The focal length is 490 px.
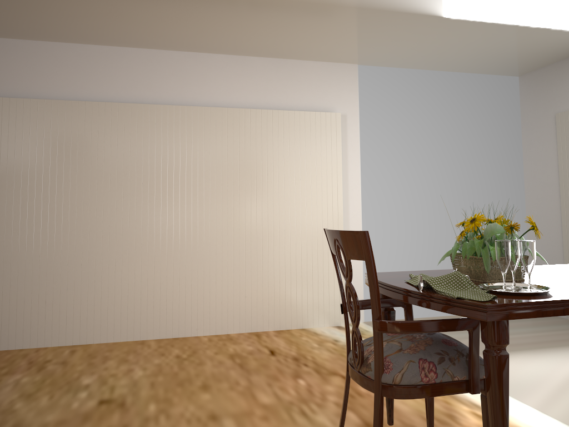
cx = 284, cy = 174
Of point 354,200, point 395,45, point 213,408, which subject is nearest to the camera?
point 213,408

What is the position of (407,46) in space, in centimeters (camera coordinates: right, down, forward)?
(107, -111, 429)

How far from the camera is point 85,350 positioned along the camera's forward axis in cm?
370

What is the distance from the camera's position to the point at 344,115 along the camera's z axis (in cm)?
469

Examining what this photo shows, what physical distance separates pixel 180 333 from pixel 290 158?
5.79 ft

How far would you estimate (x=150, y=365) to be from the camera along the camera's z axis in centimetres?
330

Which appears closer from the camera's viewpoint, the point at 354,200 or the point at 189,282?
the point at 189,282

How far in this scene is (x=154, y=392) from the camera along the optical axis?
2790 millimetres

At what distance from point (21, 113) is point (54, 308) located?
5.10 ft

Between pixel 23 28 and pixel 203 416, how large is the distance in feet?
10.2

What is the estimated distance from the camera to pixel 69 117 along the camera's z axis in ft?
13.1

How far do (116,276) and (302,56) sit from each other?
8.22ft

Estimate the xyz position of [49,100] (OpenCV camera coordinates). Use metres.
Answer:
(-1.89, -0.59, 3.96)

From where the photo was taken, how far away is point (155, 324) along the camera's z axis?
13.2ft

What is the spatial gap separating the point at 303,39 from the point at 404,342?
10.1 ft

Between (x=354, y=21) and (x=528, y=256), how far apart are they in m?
2.70

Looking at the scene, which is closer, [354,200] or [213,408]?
[213,408]

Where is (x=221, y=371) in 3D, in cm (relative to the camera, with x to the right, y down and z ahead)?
(-41, 127, 316)

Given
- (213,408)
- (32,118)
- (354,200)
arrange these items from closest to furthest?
(213,408), (32,118), (354,200)

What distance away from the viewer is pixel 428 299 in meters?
1.42

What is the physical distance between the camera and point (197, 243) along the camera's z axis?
4165 millimetres

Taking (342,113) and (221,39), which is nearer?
(221,39)

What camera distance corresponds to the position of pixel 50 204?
3897mm
